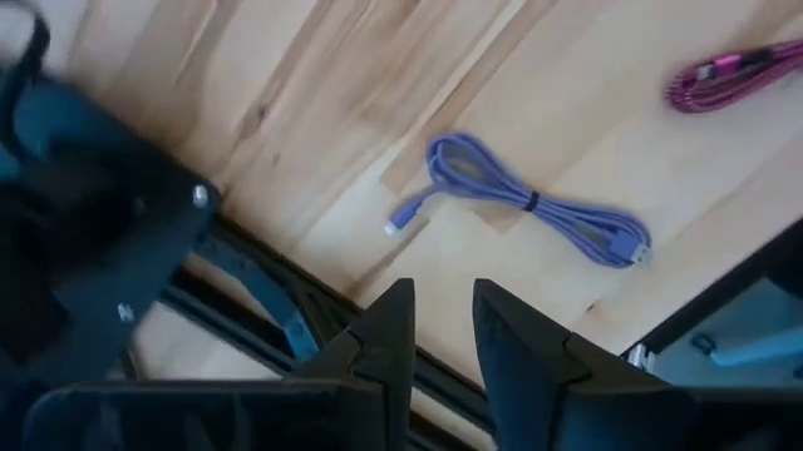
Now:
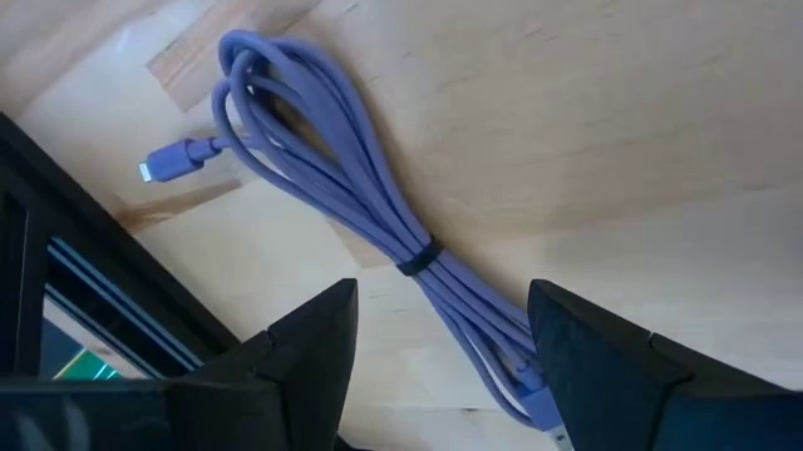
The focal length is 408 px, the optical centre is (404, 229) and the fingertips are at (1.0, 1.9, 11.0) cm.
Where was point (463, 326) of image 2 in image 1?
[562, 225]
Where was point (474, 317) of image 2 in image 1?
[565, 217]
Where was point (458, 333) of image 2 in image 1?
[562, 232]
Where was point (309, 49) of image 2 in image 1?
[465, 133]
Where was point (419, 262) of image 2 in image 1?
[532, 203]
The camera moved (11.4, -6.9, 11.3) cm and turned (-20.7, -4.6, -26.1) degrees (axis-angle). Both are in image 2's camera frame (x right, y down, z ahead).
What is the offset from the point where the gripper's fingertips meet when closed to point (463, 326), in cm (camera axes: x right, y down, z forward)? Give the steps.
Match in image 1: (562, 225)
Lens distortion: small
Corrected for the turn = (562, 225) rotated by (20.7, 4.6, 26.1) degrees = (626, 159)
Disparity in y = 159 - 326 = -167 px
Pixels from centre = 159 - 229 = -70 px
Depth = (focal length * move down - pixels from centre * move ahead) / disparity = (408 * (-6.9) - (-70) * 11.3) / (-167) = (-2815.2 - (-791)) / (-167) = -2024.2 / (-167) = 12.1 cm
Right of the camera = (x - centre x) * depth / focal length = (463 - 404) * 12.1 / 408 = 1.7 cm
Down from the camera = (y - centre y) * depth / focal length = (326 - 229) * 12.1 / 408 = 2.9 cm
From the fingertips = (right, down, depth) - fingertips = (1.7, 2.9, 12.1) - (1.0, 1.9, 11.0) = (0.7, 1.0, 1.1) cm
Is that point where the fingertips would close? maybe
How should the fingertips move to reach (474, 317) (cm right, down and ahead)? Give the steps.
Match in image 1: (565, 217)
Lens distortion: small
Corrected for the turn = (565, 217) rotated by (20.7, 4.6, 26.1) degrees = (634, 153)
Disparity in y = 153 - 317 = -164 px
Pixels from centre = 153 - 229 = -76 px
Depth = (focal length * move down - pixels from centre * move ahead) / disparity = (408 * (-6.9) - (-76) * 11.3) / (-164) = (-2815.2 - (-858.8)) / (-164) = -1956.4 / (-164) = 11.9 cm
Right of the camera = (x - centre x) * depth / focal length = (474 - 404) * 11.9 / 408 = 2.0 cm
Down from the camera = (y - centre y) * depth / focal length = (317 - 229) * 11.9 / 408 = 2.6 cm
From the fingertips = (right, down, depth) - fingertips = (2.0, 2.6, 11.9) - (1.0, 1.9, 11.0) = (1.0, 0.7, 0.9) cm
Is that point where the fingertips would close? maybe
